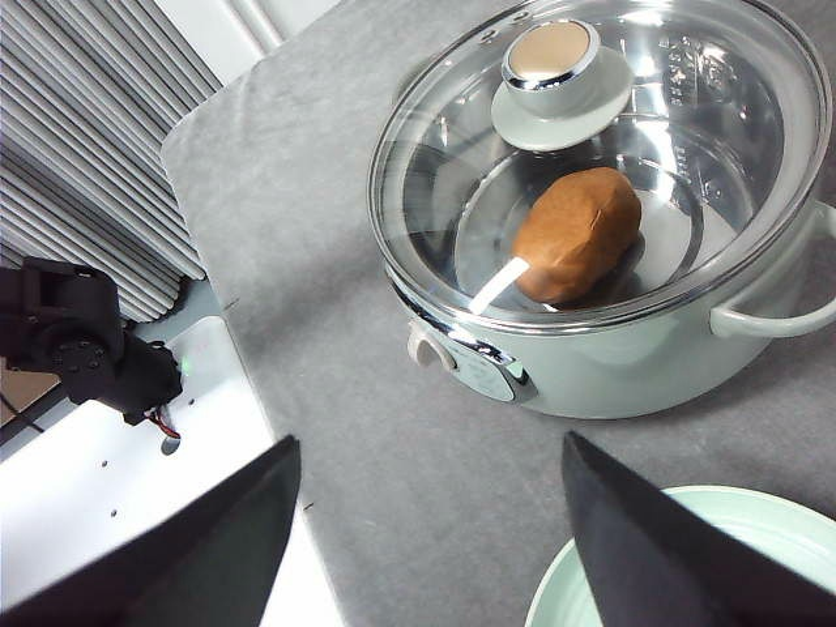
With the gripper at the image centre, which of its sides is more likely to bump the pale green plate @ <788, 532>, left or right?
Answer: Right
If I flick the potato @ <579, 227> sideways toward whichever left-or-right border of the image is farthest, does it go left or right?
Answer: Left
